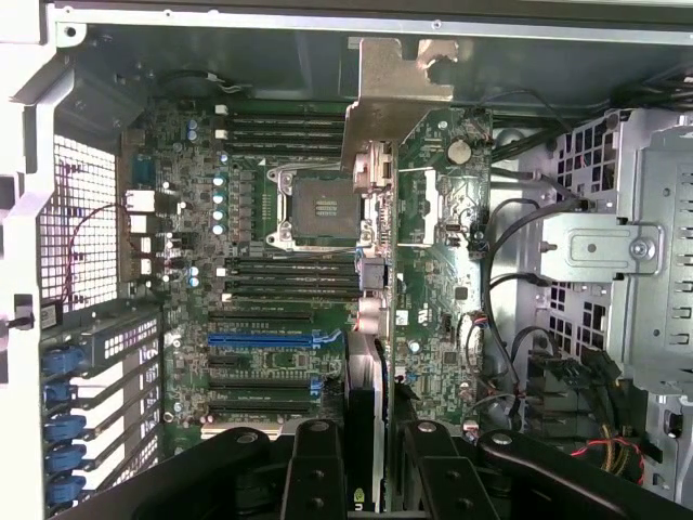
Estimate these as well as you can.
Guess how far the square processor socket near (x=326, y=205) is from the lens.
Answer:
about 36.8 centimeters
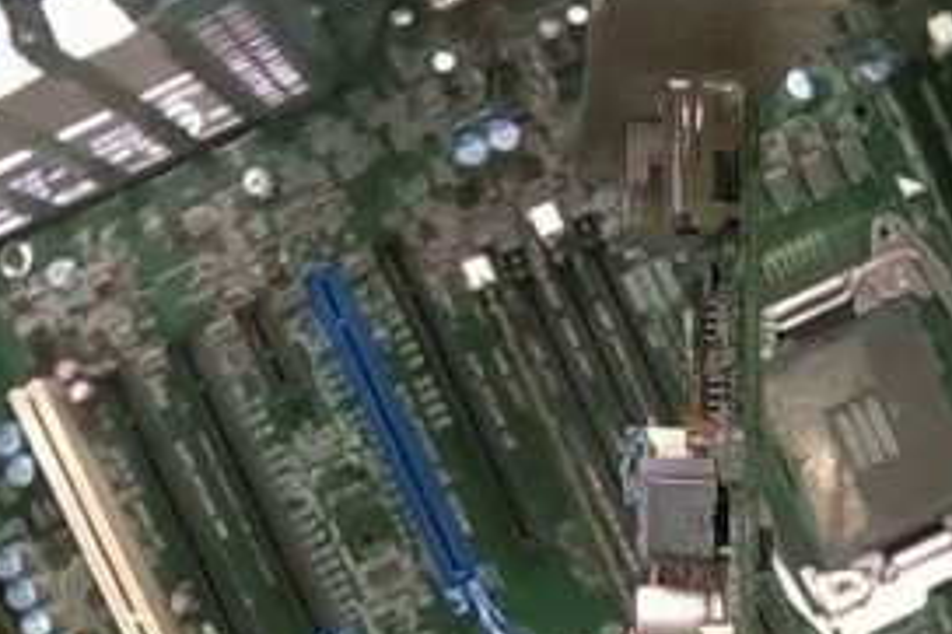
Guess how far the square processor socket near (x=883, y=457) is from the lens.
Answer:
about 37.5 centimeters
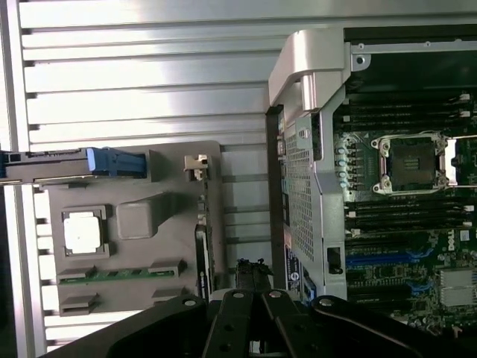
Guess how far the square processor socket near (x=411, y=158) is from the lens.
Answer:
about 36.4 centimeters
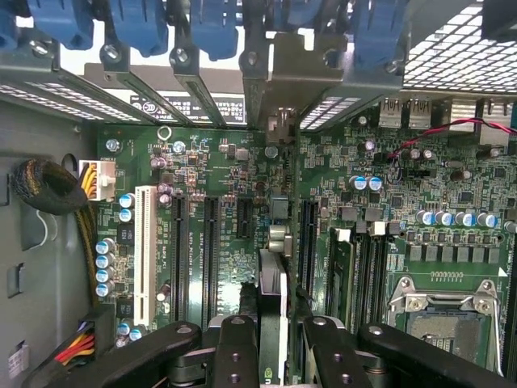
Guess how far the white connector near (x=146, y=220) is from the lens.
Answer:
about 19.4 centimeters
